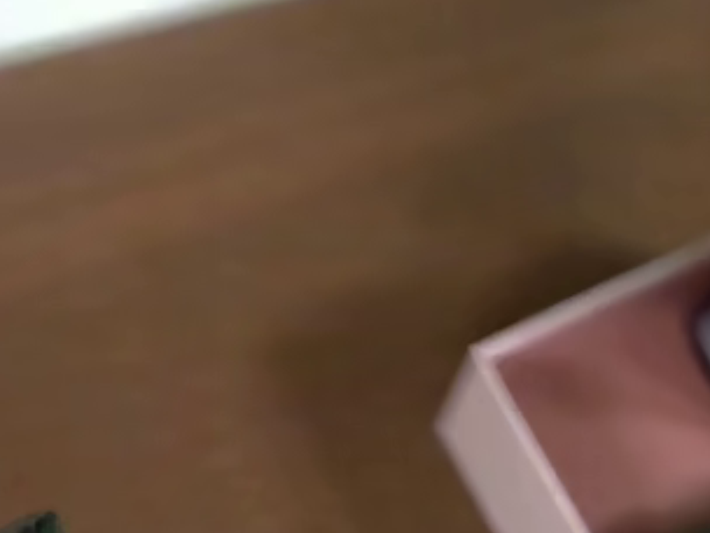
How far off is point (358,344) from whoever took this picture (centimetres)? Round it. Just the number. 38
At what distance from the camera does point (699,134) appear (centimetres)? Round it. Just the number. 45
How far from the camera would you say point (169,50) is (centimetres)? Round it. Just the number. 47
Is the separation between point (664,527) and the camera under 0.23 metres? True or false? False.
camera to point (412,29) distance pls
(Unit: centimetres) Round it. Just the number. 49
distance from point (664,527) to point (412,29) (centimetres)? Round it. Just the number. 33
